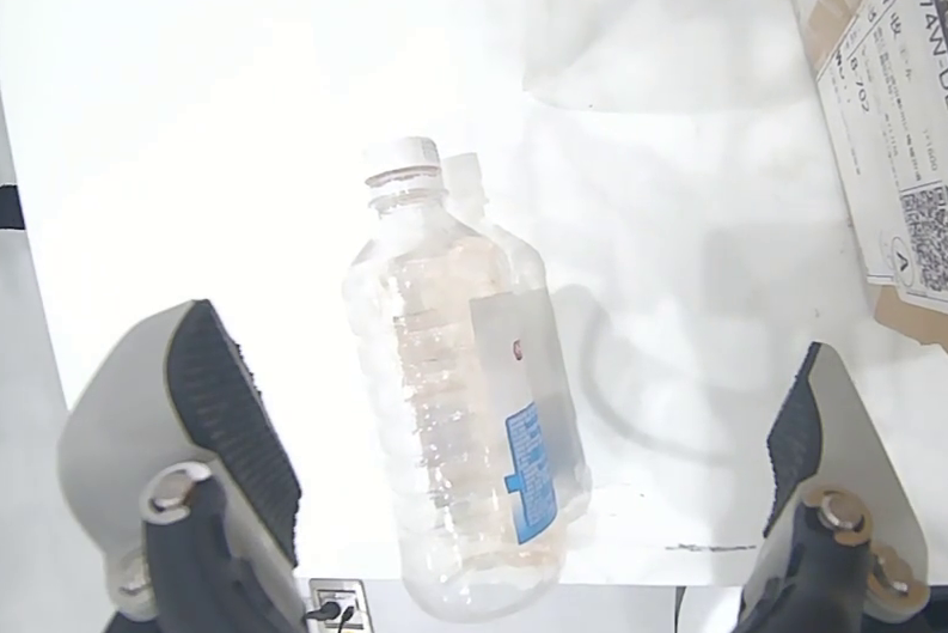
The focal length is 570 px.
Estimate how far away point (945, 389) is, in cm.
21.6
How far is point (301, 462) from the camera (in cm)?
29.6
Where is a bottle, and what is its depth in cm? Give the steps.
Pixel: (430, 303)
Endpoints: (370, 394), (523, 362)
Apparent span = sqrt((523 - 370)**2 + (394 - 362)**2) = 156 px
Actual span ~ 5.2 cm
Distance from the camera = focal length * actual span / apparent span = 570 * 5.2 / 156 = 19.0 cm
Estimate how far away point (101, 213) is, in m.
0.317
